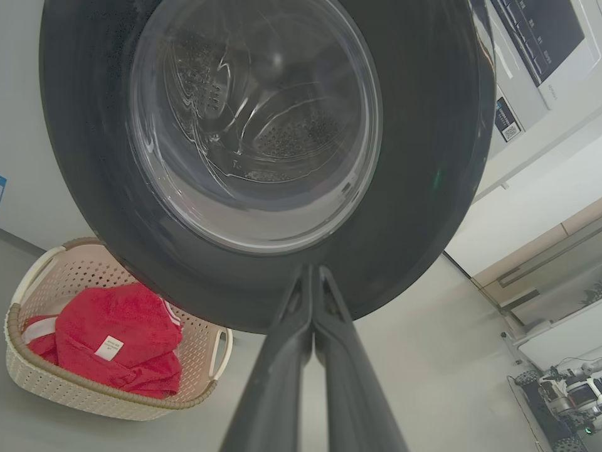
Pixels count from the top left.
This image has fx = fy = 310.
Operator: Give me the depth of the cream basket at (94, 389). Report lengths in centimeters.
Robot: 36.7 cm
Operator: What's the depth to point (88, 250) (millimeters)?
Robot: 500 mm
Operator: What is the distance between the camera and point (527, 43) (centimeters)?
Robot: 38.9 cm
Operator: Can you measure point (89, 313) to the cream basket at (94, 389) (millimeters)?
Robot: 119 mm
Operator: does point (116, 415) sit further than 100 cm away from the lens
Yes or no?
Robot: no
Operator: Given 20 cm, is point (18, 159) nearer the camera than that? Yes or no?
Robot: no
